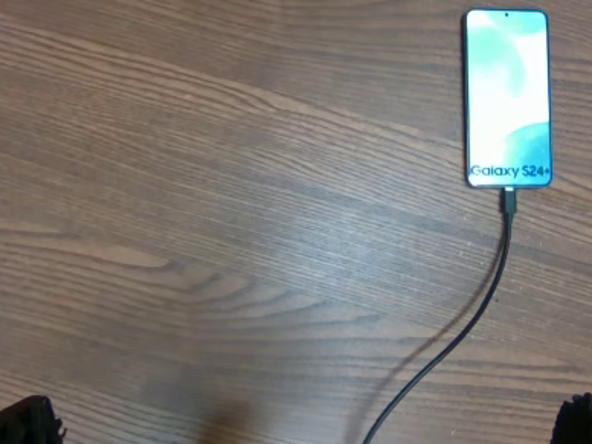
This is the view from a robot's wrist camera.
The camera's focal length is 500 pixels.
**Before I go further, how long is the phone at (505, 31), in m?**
I'd guess 0.155m.

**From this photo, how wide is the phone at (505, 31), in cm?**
That'd be about 7.5cm.

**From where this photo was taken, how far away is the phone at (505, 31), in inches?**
Its depth is about 16.9in.

